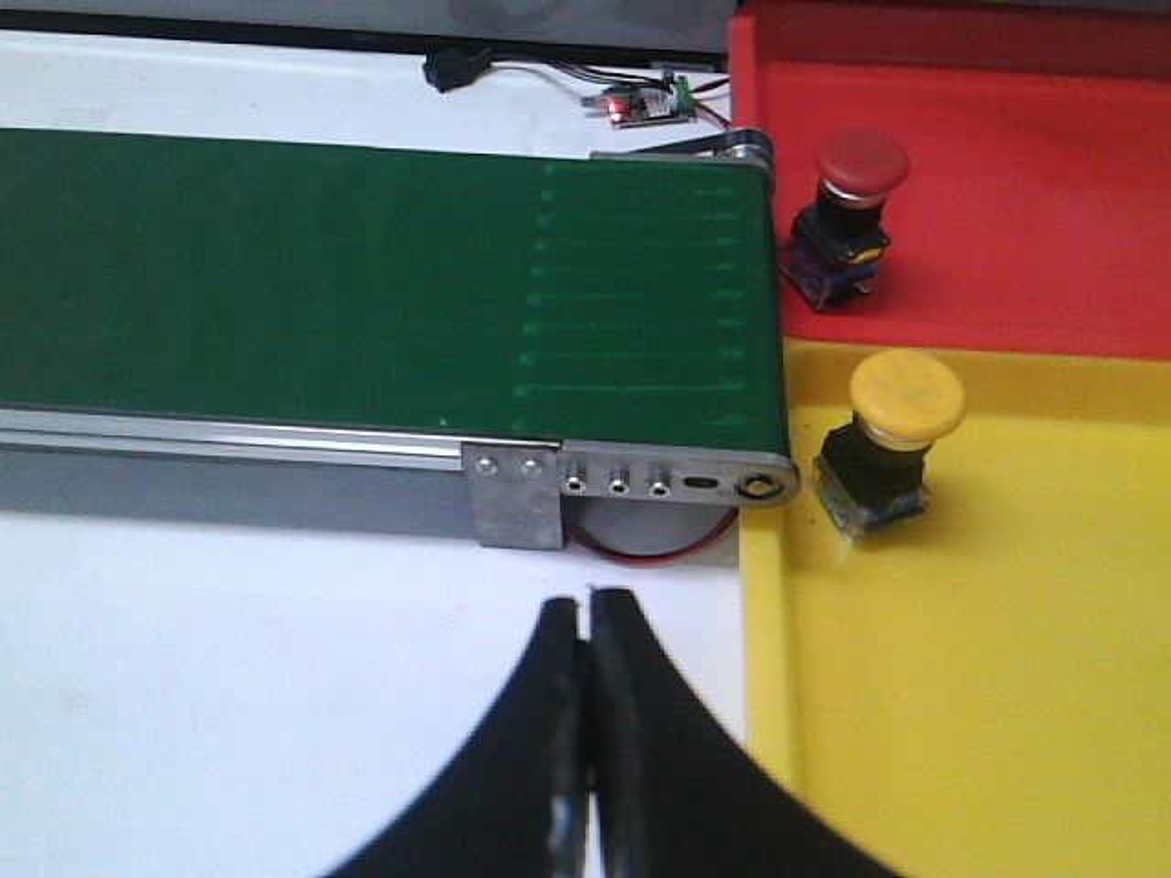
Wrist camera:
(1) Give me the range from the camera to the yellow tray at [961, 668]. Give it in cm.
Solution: 32.6 centimetres
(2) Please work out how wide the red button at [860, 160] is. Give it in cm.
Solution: 3.7 centimetres
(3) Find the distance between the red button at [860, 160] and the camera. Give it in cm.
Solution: 37.3 centimetres
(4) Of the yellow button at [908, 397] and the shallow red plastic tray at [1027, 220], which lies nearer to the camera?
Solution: the yellow button
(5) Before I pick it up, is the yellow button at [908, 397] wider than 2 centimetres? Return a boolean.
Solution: true
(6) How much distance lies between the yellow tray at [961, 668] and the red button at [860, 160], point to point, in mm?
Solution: 203 millimetres
